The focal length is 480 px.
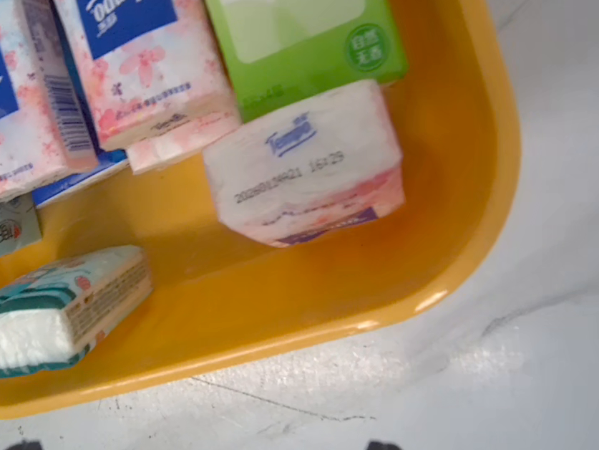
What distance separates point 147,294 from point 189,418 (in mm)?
66

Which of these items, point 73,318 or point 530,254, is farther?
point 530,254

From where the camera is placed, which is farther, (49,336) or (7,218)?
(7,218)

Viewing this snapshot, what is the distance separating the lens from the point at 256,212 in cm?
14.0

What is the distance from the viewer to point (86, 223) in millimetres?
230

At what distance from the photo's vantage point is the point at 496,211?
144 mm

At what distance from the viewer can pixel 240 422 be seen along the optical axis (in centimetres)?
24.2

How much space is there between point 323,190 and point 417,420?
0.445 feet

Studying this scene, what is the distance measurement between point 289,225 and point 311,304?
0.109ft

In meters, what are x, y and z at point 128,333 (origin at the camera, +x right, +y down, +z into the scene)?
(-0.075, 0.044, 0.200)

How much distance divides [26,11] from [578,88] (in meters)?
0.205

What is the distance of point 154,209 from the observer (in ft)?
0.736

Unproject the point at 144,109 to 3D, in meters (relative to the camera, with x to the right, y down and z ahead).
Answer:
(-0.052, -0.036, 0.152)

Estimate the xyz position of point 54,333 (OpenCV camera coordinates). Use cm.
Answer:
(-8.8, 3.6, 15.9)

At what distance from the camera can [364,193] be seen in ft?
0.462

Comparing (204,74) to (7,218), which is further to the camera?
(7,218)

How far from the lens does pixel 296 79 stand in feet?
0.487

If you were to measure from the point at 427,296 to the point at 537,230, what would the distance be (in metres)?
0.082

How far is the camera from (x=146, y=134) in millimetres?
166

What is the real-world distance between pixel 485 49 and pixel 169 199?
144 mm

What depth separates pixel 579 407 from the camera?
0.221 m
